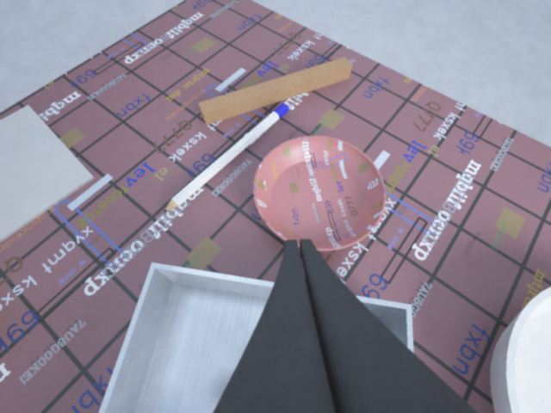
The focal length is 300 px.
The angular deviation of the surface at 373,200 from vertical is 41 deg.
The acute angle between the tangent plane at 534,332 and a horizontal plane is 0 deg.
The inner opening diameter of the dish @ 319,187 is 8.9 centimeters.
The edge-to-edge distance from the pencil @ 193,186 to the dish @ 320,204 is 2.9 centimeters.
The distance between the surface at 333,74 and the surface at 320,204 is 13.0 centimeters.
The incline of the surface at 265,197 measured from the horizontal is 45 deg.
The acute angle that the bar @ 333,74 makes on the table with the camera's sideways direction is 24 deg.
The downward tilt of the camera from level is 63 deg.
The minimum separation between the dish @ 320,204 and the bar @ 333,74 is 5.8 centimeters.
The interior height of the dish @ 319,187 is 1.5 centimeters.
